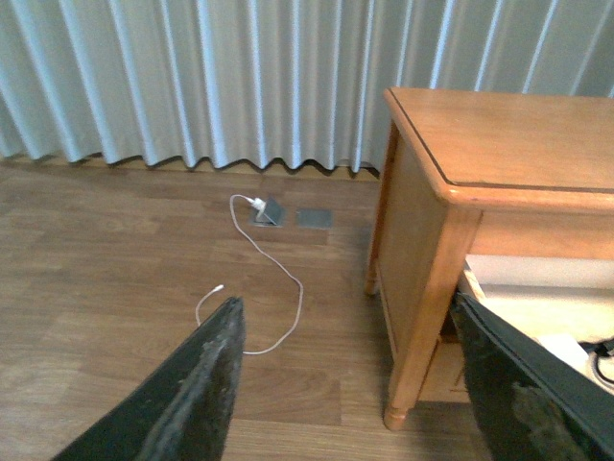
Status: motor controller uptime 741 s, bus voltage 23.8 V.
Is the wooden floor near (116,269) farther from the camera than point (382,415)? Reply YES or NO. YES
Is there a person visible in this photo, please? No, there is no person in view.
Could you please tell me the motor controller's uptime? 741 s
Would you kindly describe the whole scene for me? A wooden piece of furniture with an open drawer stands on the right, in front of pale, pleated curtains. A white cable lies on the brown floor near the middle. Two dark, blurry gripper fingers reach in from the bottom of the view.
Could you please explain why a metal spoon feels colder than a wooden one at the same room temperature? Metal conducts heat away from your hand faster than wood does, so it feels colder.
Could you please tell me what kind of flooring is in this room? The floor appears to be brown wood or wood-look planks.
